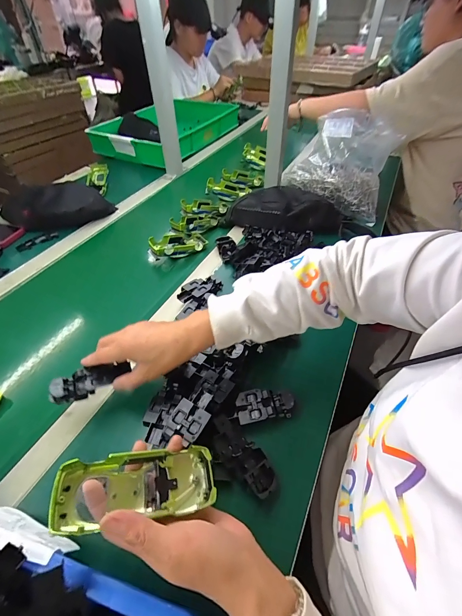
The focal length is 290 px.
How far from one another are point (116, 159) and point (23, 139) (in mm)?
1145

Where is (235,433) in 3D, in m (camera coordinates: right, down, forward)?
(0.006, 0.161, 0.370)

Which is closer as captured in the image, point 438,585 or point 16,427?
point 438,585

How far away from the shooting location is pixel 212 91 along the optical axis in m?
1.50

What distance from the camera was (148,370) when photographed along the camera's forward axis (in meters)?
0.35

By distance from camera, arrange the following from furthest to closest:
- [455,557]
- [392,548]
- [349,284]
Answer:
[349,284] → [392,548] → [455,557]

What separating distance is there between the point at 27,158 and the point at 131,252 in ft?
4.71

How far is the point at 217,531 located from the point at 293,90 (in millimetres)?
1977

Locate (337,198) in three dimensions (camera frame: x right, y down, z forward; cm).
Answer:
(27.8, -28.5, 74.9)

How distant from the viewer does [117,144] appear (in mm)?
1031

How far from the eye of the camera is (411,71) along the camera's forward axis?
84.6 centimetres

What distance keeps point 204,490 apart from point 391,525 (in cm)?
16.0

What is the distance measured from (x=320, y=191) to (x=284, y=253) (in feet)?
0.87

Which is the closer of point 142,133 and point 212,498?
point 212,498

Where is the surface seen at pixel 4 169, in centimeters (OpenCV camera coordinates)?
(-137.2, -84.2, 174.4)

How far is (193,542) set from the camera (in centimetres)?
21.6

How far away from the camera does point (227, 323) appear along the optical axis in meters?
0.35

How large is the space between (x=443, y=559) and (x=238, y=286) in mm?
296

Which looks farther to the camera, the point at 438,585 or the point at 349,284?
the point at 349,284

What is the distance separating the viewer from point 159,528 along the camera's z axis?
0.713 ft

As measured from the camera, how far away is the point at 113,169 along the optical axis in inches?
44.51

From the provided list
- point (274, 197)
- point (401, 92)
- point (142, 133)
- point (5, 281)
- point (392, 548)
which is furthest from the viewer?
point (142, 133)

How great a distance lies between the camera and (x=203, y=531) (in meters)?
0.23
